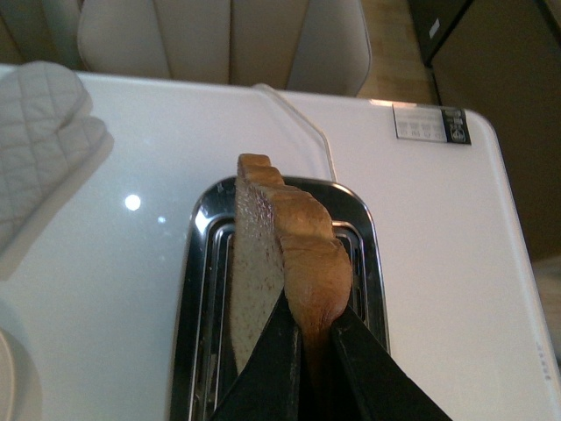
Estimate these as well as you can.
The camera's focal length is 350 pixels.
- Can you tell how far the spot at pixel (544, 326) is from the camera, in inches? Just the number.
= 19.2
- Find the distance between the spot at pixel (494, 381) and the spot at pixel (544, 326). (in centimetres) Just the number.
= 12.0
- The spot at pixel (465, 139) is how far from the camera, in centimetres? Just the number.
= 59.0
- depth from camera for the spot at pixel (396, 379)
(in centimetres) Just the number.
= 6.4
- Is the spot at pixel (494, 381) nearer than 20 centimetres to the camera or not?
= no
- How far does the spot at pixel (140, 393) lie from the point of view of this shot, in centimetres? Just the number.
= 38.4
